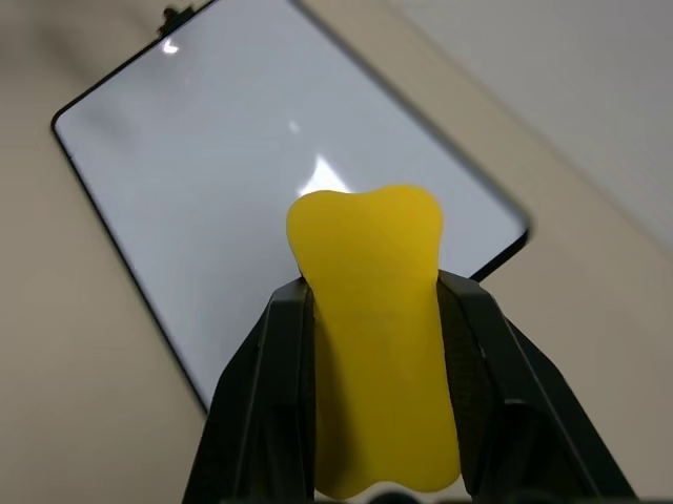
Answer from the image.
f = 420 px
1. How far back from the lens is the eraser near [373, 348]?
approx. 0.089 meters
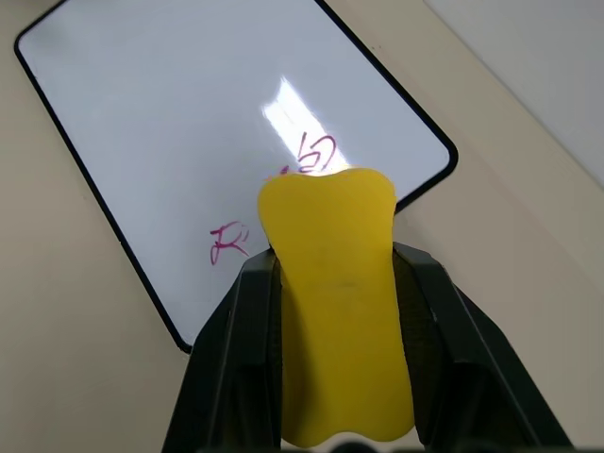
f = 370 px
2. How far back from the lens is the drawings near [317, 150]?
approx. 0.223 meters
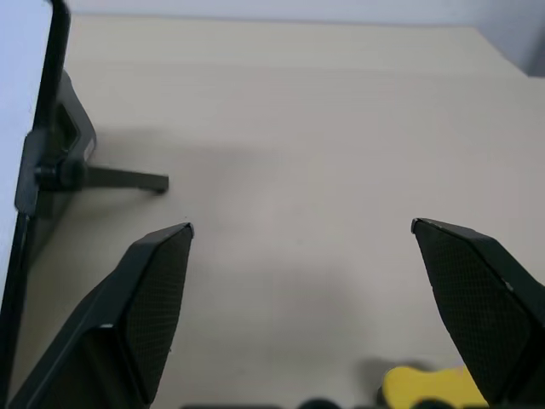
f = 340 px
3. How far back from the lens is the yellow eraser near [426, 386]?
approx. 0.119 meters
